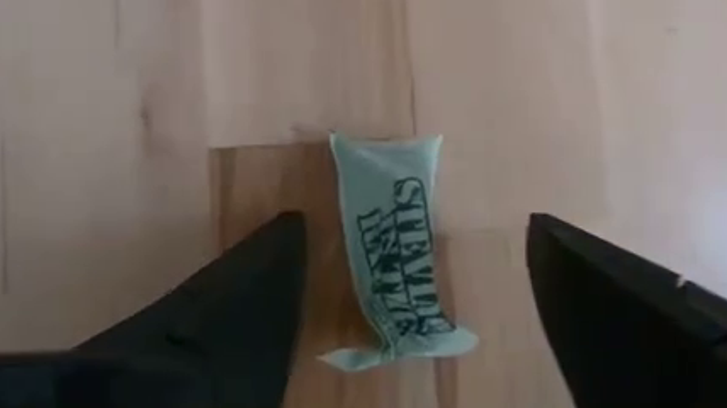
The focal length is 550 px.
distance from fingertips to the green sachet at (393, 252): 0.7 centimetres
